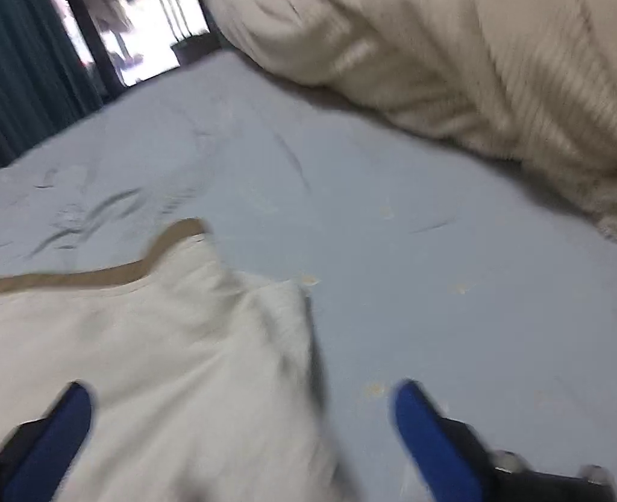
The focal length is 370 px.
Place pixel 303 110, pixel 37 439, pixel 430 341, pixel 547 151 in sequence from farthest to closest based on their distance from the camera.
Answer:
pixel 303 110, pixel 547 151, pixel 430 341, pixel 37 439

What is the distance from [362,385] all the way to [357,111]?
17.19 inches

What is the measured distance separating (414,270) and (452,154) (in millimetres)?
210

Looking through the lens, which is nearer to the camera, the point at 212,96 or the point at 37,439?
the point at 37,439

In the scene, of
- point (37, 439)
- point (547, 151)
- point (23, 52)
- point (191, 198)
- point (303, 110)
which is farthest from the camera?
point (23, 52)

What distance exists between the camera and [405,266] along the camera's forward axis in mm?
314

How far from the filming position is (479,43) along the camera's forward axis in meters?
0.317

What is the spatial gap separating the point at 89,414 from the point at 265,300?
154 millimetres

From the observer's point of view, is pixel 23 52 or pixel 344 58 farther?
pixel 23 52

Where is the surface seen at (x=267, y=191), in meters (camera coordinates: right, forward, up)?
(-0.045, 0.419, 0.068)

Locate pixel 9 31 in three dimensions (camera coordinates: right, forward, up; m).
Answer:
(-1.596, 1.311, 1.334)

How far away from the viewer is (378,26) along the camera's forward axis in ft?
1.280

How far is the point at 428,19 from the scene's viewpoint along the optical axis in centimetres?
33.6

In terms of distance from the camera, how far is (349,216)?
37.1 centimetres

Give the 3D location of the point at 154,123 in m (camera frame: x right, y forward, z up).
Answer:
(-0.286, 0.643, 0.252)

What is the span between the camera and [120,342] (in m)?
0.223

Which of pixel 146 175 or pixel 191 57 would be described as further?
pixel 191 57

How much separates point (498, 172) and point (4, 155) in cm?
255.0

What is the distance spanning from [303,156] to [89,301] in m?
0.316

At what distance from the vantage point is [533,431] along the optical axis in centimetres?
19.2

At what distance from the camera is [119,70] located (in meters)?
1.998

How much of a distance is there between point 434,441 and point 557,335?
227 mm

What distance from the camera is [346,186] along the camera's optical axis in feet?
1.349
